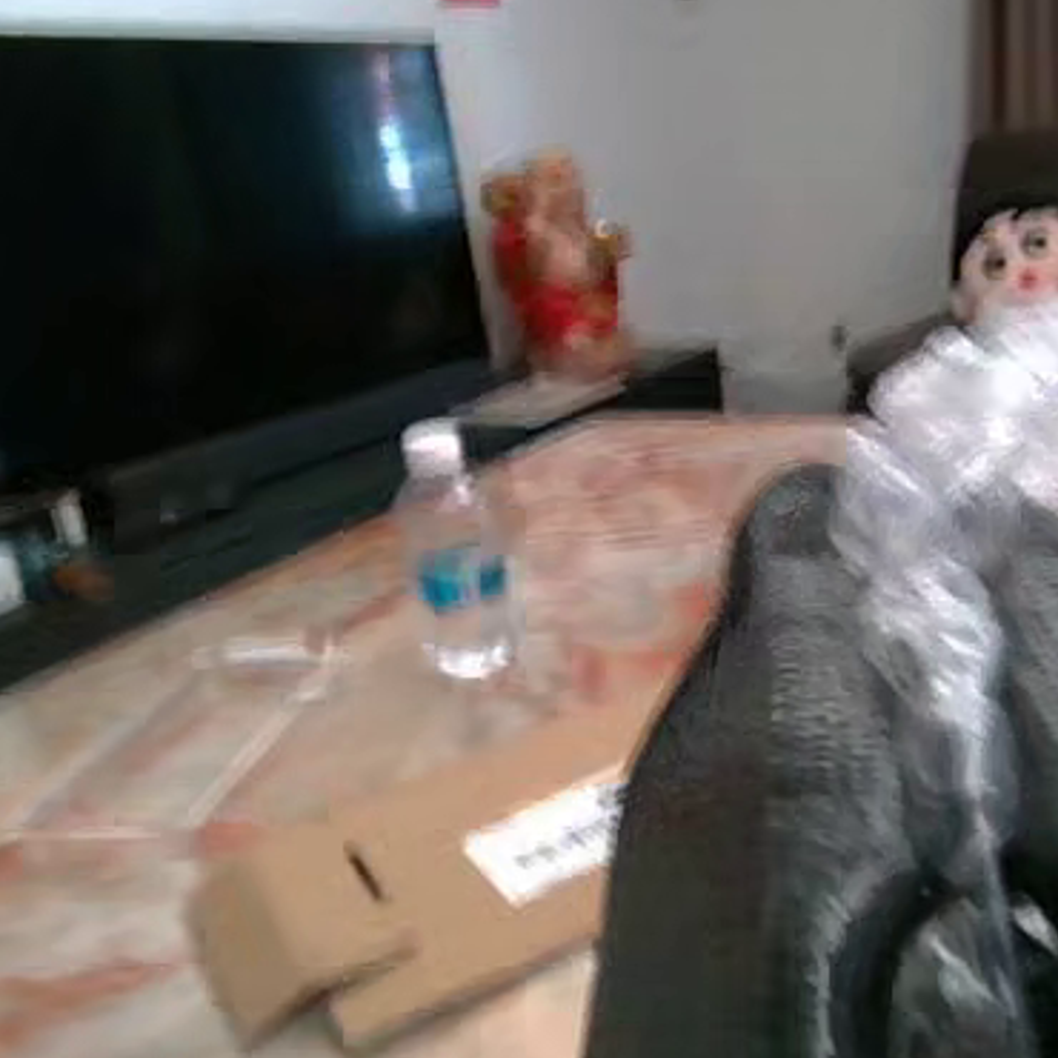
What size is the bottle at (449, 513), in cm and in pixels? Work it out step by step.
Physical size ≈ 14.0 cm
Endpoints: (435, 422), (475, 679)
Size in the image = √((475 - 435)² + (679 - 422)²) = 260 px
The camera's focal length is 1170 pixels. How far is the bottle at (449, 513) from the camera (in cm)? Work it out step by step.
Distance = focal length · physical size / size in the image = 1170 · 14.0 / 260 = 63.0 cm
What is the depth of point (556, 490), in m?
0.961
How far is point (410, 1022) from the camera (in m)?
0.369
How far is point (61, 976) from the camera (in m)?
0.429
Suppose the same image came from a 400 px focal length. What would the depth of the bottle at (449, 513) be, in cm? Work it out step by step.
Distance = focal length · physical size / size in the image = 400 · 14.0 / 260 = 21.5 cm
